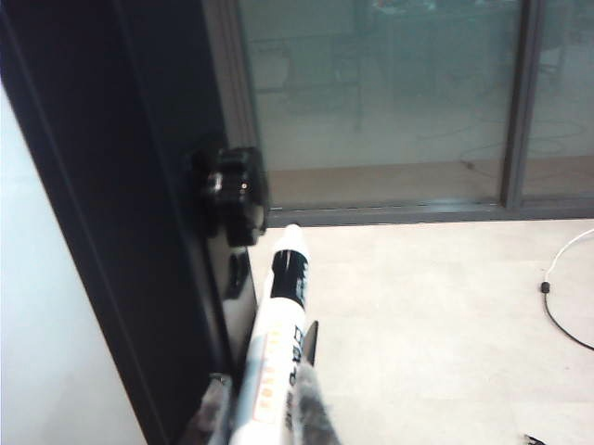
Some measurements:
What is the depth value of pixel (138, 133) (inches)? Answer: Pixel (138, 133) sits about 3 in away.
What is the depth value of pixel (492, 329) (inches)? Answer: Pixel (492, 329) sits about 51 in away.
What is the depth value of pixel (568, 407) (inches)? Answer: Pixel (568, 407) sits about 41 in away.
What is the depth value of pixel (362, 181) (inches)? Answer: Pixel (362, 181) sits about 73 in away.
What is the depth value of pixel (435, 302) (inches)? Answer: Pixel (435, 302) sits about 56 in away.
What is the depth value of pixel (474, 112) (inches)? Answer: Pixel (474, 112) sits about 66 in away.
